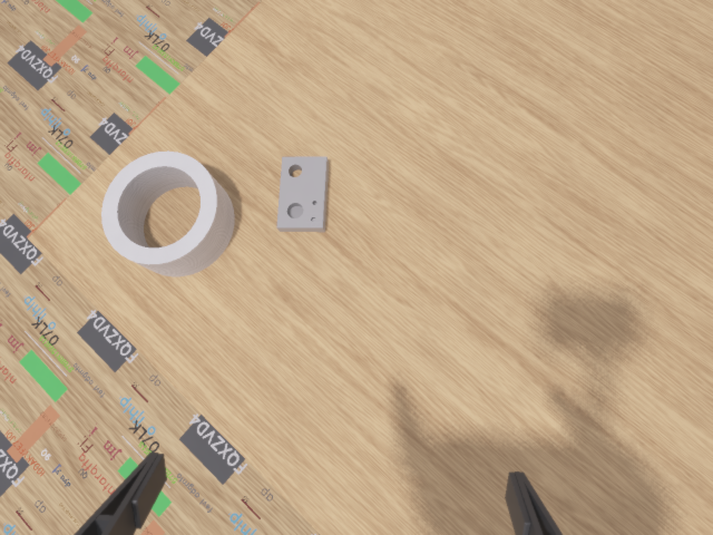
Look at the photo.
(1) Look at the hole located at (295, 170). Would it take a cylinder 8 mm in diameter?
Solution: Yep
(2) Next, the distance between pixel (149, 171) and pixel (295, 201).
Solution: Approx. 133 mm
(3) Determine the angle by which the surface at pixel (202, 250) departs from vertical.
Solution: Approx. 1 degree
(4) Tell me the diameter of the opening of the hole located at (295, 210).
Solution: Approx. 15 mm
